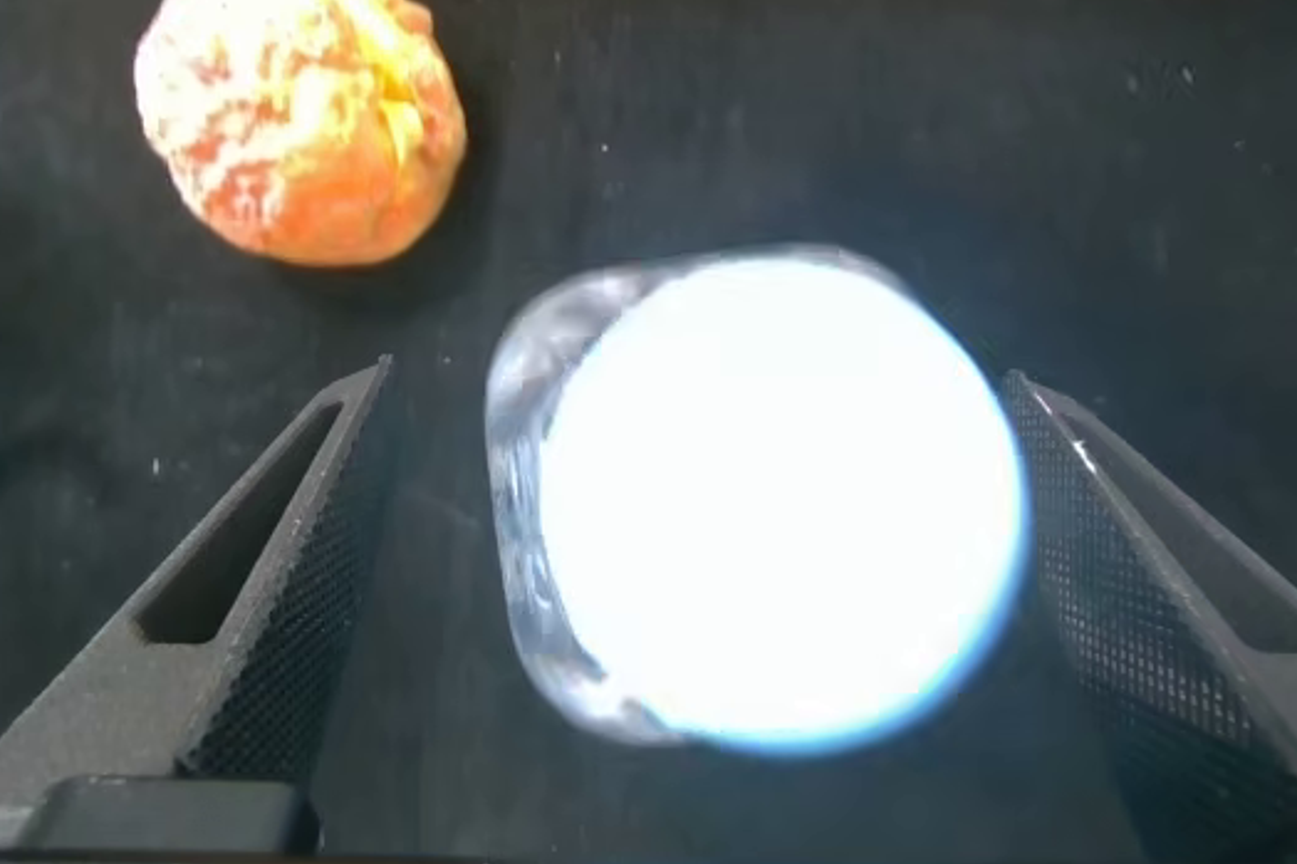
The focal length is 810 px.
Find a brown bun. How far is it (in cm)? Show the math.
Pixel: (300, 117)
Edge pixels: (142, 123), (464, 123)
Apparent size = 464 − 142 = 322 px
Real size ≈ 7.5 cm
Distance from the camera = focal length × real size / apparent size = 810 × 7.5 / 322 = 18.9 cm
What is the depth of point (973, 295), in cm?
21.5
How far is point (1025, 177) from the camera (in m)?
0.216
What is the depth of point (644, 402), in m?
0.090
